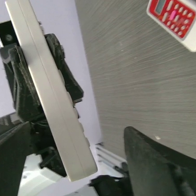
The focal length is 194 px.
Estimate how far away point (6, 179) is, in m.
0.103
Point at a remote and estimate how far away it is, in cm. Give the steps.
Position in the image: (50, 94)
Endpoints: (37, 92), (63, 82)
Size in the image = sqrt((63 - 37)^2 + (92 - 82)^2) = 28 px
Real size ≈ 1.9 cm
Distance = focal length * real size / size in the image = 194 * 1.9 / 28 = 13.2 cm
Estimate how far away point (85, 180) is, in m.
0.804
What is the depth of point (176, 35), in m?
0.304
